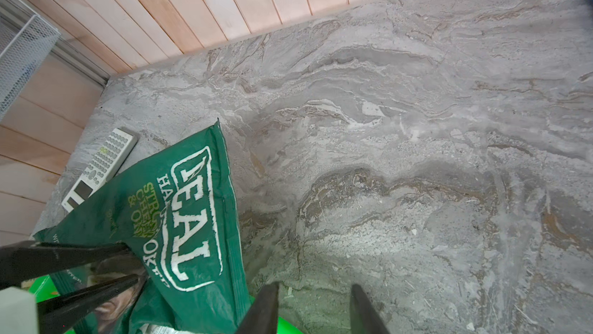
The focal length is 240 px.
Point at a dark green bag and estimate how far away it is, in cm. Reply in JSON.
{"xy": [165, 207], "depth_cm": 23.0}
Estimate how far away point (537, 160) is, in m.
0.250
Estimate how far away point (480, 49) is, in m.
0.320
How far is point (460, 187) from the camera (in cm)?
26.3
